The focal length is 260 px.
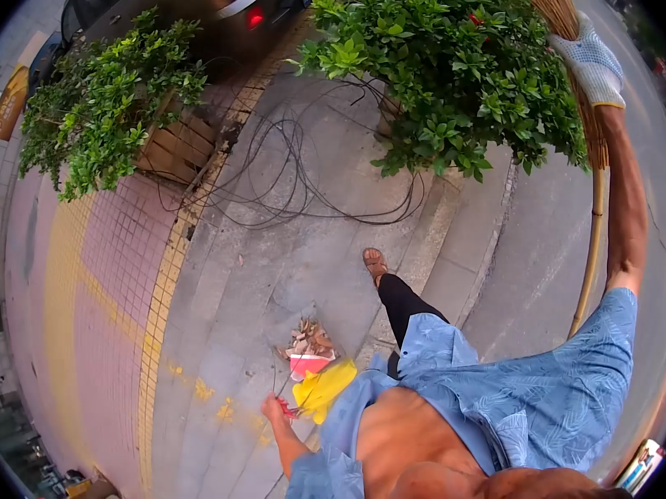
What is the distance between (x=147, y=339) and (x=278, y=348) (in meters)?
1.313

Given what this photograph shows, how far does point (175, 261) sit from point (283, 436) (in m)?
1.483

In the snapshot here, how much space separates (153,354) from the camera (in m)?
1.601

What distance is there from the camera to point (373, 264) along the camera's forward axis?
1.385 metres

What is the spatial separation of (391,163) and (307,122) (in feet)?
2.996

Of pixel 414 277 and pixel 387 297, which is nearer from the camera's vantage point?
pixel 387 297

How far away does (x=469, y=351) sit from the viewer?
546 millimetres

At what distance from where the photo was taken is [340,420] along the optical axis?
324 millimetres

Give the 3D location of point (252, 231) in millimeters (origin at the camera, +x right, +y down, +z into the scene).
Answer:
(-492, -108, 1505)

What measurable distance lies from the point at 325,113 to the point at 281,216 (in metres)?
0.722

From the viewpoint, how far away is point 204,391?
1513mm

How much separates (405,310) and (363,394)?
0.429 metres

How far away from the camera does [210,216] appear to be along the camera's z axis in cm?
154.7

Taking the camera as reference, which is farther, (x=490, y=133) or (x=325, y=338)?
(x=325, y=338)

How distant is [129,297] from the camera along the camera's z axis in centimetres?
168.0

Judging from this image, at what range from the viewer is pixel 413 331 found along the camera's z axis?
0.662 metres

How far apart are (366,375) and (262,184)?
131.9 cm

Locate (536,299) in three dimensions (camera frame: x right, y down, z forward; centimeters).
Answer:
(143.9, 35.6, 136.5)

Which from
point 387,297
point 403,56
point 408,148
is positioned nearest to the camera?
point 403,56

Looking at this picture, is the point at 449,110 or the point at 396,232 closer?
the point at 449,110

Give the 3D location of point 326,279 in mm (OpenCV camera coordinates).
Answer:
(-37, 170, 1461)

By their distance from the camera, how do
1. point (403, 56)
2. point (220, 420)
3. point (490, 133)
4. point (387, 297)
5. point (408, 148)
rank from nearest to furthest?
point (403, 56)
point (490, 133)
point (408, 148)
point (387, 297)
point (220, 420)

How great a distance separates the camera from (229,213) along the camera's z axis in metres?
1.531
